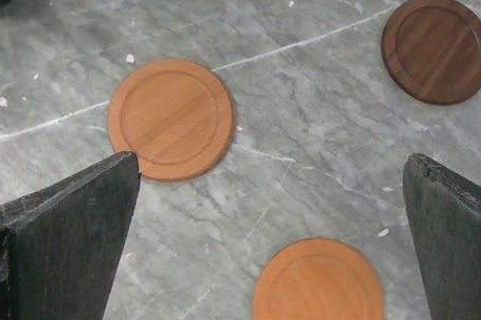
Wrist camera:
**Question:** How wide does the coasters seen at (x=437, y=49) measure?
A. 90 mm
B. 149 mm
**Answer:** A

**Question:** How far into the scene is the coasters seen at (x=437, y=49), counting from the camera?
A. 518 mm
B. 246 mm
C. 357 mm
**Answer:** C

